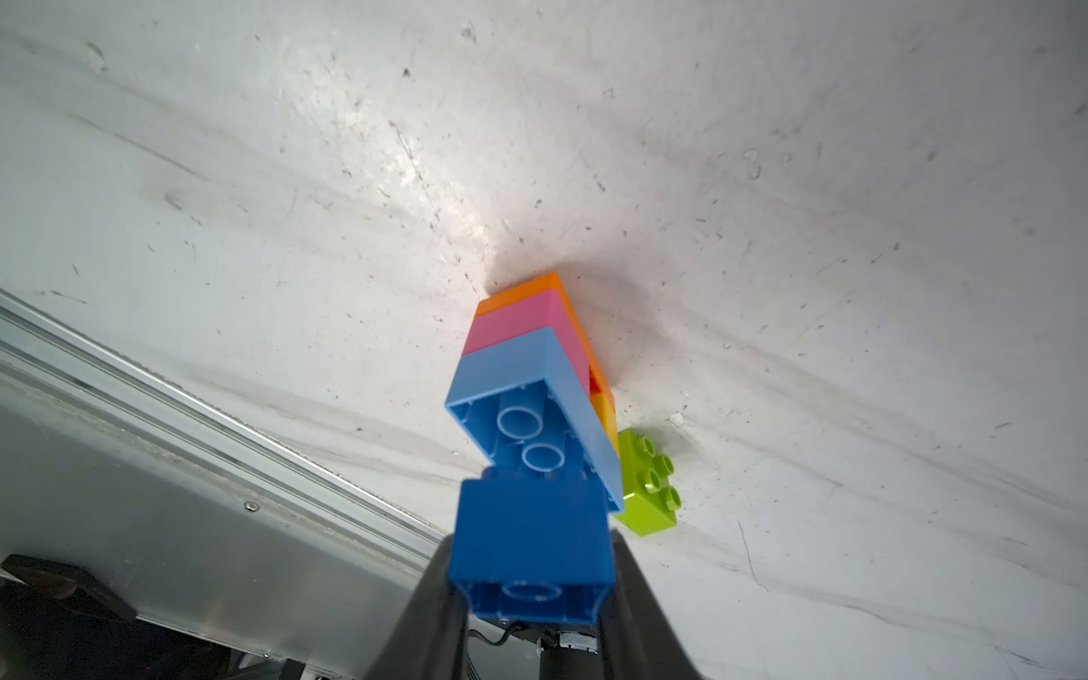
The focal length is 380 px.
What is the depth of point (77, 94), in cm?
9.5
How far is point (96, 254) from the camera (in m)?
0.125
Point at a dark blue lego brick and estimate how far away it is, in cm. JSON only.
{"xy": [533, 538], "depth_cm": 7.1}
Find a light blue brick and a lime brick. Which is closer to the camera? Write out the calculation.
Light blue brick: pixel (528, 400), depth: about 8.7 cm
Lime brick: pixel (648, 483), depth: about 16.4 cm
Comparison: 8.7 < 16.4
Closer: light blue brick
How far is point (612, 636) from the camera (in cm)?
6.9
